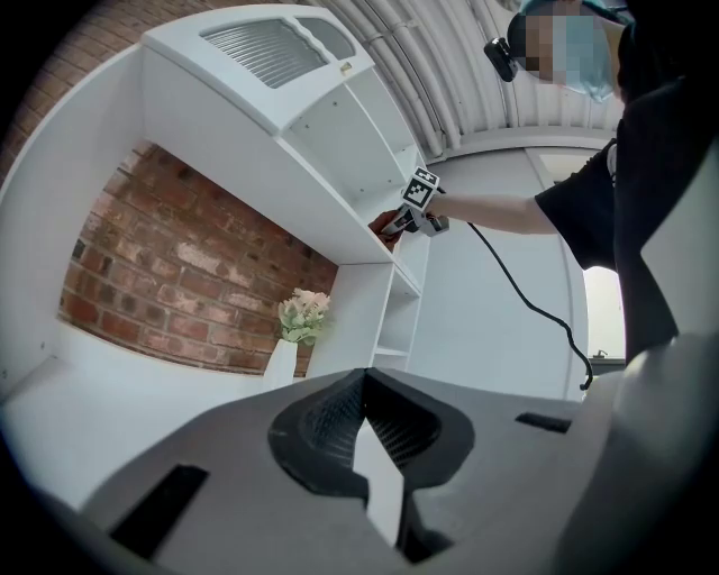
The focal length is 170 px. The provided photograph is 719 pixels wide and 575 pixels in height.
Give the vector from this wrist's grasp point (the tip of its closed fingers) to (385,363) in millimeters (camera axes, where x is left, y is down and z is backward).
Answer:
(-94, 270, -559)

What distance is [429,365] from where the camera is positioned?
2.924 ft

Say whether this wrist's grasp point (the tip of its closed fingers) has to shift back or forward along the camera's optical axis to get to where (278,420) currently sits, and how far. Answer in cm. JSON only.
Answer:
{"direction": "back", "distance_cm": 5.9}

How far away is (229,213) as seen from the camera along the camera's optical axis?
0.39m

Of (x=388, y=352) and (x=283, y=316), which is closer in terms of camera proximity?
(x=283, y=316)

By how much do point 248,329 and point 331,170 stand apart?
0.64 metres

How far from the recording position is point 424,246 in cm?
77.2

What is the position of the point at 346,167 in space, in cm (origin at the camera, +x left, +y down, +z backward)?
(5.6, -44.1, -55.9)

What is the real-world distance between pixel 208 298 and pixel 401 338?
677 millimetres

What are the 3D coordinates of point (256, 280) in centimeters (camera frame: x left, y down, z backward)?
(31.8, -1.7, -46.9)

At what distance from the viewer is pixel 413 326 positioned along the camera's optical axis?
0.66m

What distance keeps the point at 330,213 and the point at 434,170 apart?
5.278 feet

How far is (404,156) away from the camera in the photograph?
0.65 meters

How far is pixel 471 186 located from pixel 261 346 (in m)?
1.69

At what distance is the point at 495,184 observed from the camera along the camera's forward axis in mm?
1005

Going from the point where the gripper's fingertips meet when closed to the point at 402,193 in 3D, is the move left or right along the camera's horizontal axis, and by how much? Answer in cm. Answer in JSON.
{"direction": "right", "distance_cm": 8.5}

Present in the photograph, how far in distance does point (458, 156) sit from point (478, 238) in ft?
3.28

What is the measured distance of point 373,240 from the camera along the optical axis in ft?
1.35

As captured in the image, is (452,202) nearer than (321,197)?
No

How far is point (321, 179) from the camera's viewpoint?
0.879ft

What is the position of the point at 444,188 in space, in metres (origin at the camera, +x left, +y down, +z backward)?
(-0.708, -0.839, -1.255)

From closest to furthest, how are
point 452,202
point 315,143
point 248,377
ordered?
point 452,202, point 248,377, point 315,143

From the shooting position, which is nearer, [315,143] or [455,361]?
[315,143]

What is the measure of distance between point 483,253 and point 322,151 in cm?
104.6

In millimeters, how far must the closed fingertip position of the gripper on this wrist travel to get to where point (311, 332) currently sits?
349

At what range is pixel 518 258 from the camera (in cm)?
80.2

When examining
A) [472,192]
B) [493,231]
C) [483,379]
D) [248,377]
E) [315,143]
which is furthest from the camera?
[472,192]
